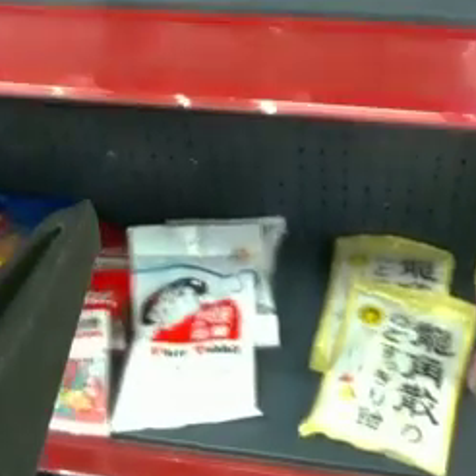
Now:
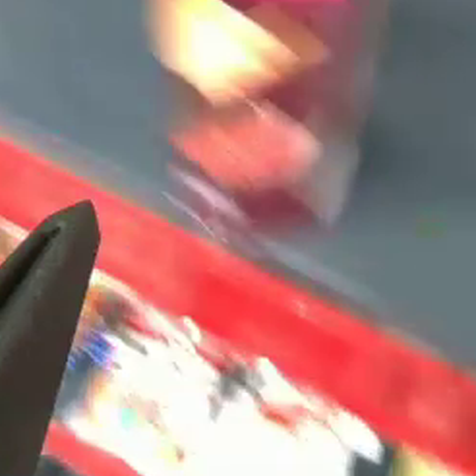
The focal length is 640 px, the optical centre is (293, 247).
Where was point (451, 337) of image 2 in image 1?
[182, 0]
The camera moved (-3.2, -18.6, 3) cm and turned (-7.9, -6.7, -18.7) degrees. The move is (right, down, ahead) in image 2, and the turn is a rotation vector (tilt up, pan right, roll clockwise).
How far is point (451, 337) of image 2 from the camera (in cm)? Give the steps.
Same point in image 1: (182, 0)
Lens distortion: small
With the camera's turn undone = (182, 0) rotated by (7.9, 6.7, 18.7) degrees = (357, -117)
Disparity in y = -117 − 337 = -454 px
Pixels from centre = -117 − 247 = -364 px
Depth = (focal length × move down − pixels from centre × move ahead) ÷ disparity = (640 × (-18.6) − (-364) × 3) ÷ (-454) = (-11904 − (-1092)) ÷ (-454) = -10812 ÷ (-454) = 23.8 cm
